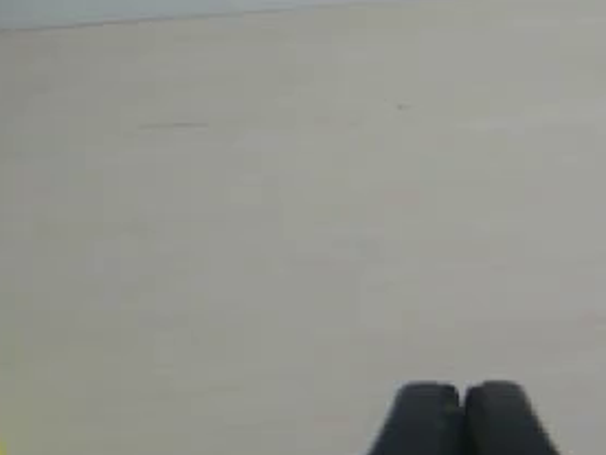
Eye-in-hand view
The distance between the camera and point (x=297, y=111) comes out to 588 mm.
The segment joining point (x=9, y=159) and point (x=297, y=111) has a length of 146 mm.
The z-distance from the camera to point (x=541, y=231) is 470 mm.
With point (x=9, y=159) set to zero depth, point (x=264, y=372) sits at -156 mm.
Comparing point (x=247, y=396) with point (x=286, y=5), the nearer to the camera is point (x=247, y=396).
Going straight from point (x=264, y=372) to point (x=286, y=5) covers 350 mm.
